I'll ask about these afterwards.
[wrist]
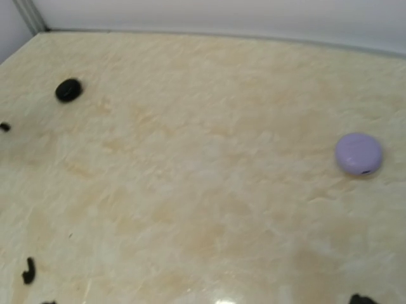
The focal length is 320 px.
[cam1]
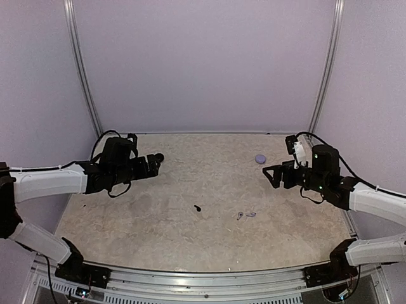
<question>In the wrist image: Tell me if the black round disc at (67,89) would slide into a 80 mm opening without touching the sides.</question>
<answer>Yes</answer>
